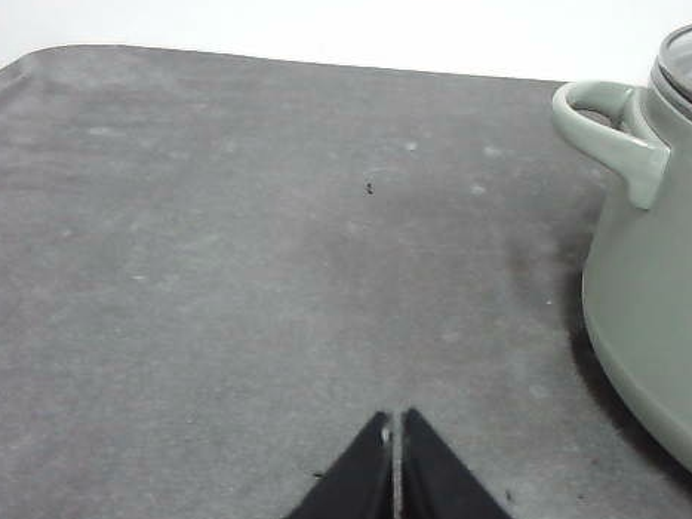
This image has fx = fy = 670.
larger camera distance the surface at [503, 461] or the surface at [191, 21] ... The surface at [191, 21]
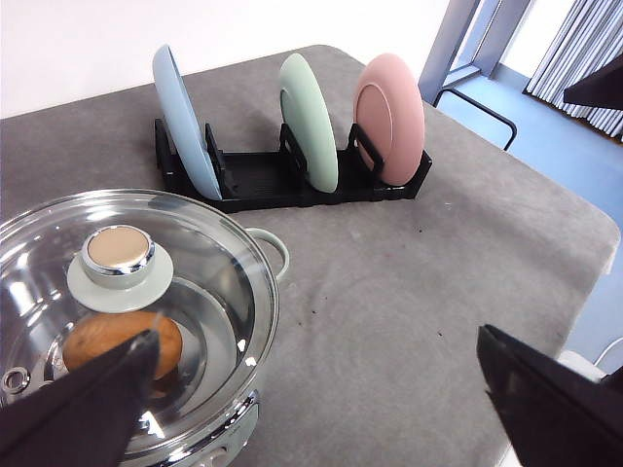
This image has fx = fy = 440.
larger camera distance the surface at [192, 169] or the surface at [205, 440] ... The surface at [192, 169]
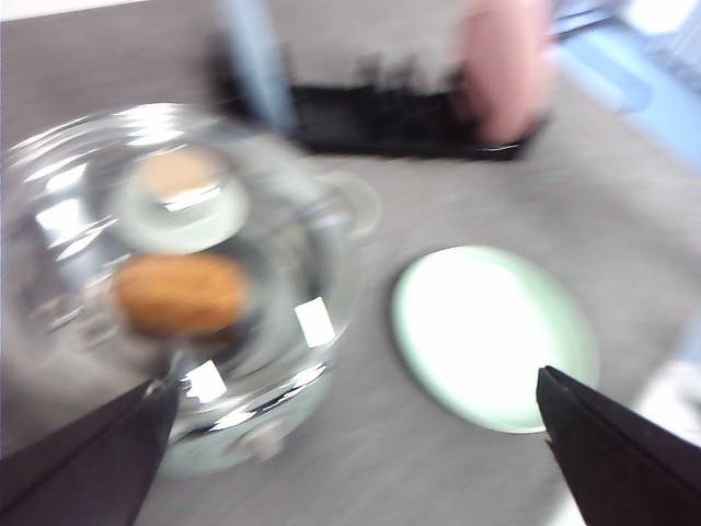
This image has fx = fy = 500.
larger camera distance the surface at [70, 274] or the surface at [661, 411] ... The surface at [661, 411]
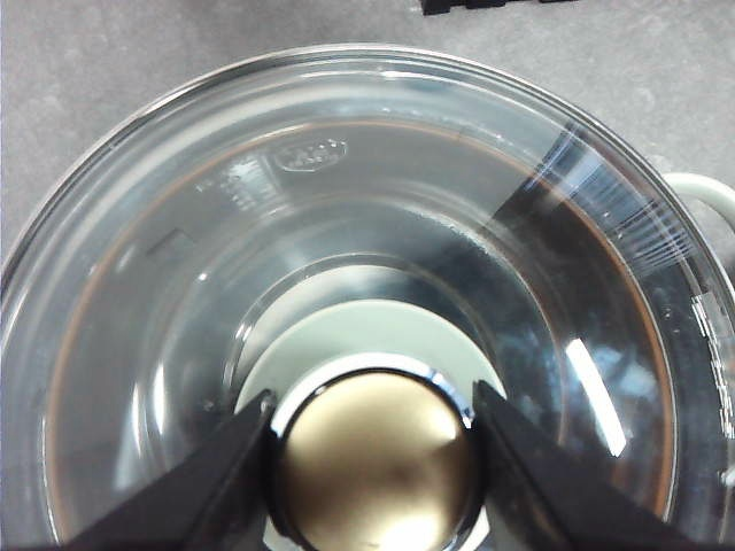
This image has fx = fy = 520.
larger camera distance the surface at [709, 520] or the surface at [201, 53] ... The surface at [201, 53]
